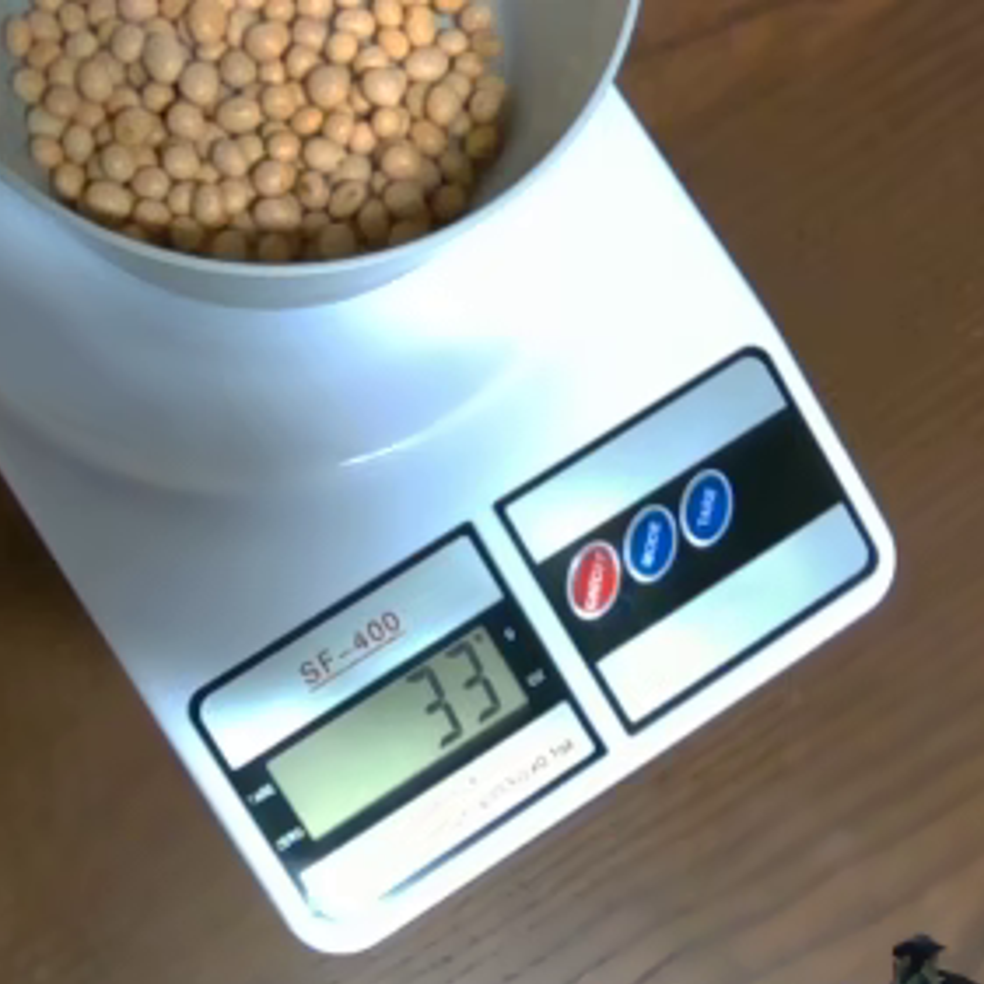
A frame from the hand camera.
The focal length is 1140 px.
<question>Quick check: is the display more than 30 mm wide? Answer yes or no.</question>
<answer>no</answer>
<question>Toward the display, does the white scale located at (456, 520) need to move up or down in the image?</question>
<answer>down</answer>
